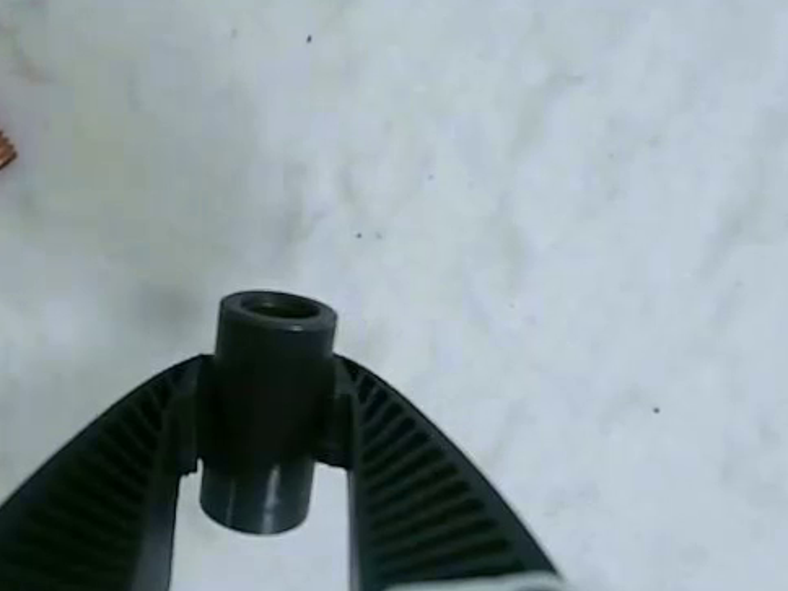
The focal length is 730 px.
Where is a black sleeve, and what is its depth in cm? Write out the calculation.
Pixel: (275, 331)
Endpoints: (238, 529), (290, 294)
Apparent span = √((290 - 238)² + (529 - 294)²) = 241 px
True span ≈ 4.2 cm
Distance = focal length × true span / apparent span = 730 × 4.2 / 241 = 12.7 cm
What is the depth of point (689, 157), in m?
0.147
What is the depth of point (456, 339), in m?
0.156
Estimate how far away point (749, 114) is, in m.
0.145
